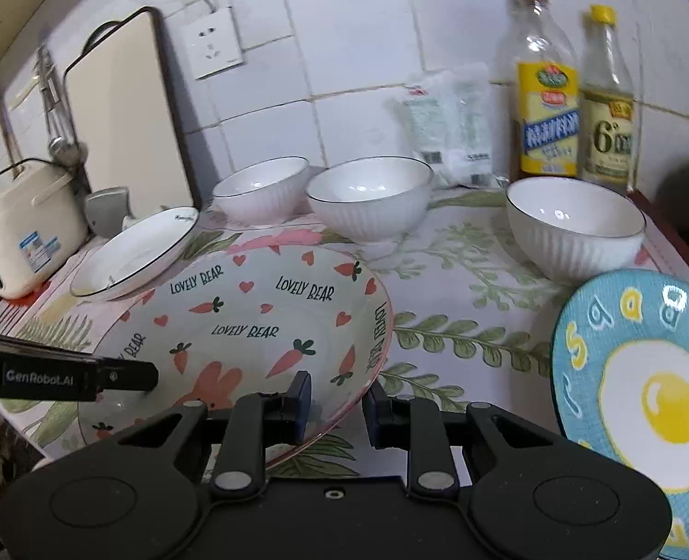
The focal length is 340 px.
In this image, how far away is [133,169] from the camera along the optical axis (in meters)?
0.483

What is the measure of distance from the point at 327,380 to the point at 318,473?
0.163 feet

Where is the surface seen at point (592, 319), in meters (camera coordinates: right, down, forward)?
(0.157, 0.022, 0.174)

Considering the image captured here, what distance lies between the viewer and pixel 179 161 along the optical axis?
45.5 cm

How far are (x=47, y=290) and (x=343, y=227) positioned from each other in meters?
0.552

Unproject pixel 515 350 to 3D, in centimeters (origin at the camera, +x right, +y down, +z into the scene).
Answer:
(10.9, 4.3, 19.5)

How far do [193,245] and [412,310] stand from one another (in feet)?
0.997

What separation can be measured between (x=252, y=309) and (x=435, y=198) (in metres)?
0.259

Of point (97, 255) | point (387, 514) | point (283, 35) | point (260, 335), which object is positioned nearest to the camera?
point (387, 514)

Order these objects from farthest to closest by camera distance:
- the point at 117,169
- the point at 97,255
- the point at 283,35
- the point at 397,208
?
the point at 117,169 > the point at 97,255 > the point at 283,35 > the point at 397,208

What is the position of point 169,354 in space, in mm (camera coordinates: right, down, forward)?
(-115, 48, 200)

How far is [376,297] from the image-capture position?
0.176 metres

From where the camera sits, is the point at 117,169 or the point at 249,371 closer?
the point at 249,371

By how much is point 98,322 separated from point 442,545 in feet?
1.337

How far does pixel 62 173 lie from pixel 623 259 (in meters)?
0.829

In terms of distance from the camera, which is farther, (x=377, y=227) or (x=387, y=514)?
(x=377, y=227)

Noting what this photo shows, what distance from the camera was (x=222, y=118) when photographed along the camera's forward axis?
0.455 meters

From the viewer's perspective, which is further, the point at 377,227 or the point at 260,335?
the point at 377,227

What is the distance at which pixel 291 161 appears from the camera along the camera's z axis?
1.378ft

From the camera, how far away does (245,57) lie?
1.273 feet

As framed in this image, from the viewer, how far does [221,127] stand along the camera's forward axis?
0.466 metres

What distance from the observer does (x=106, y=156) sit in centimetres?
48.2

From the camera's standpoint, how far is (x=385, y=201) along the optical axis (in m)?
0.265
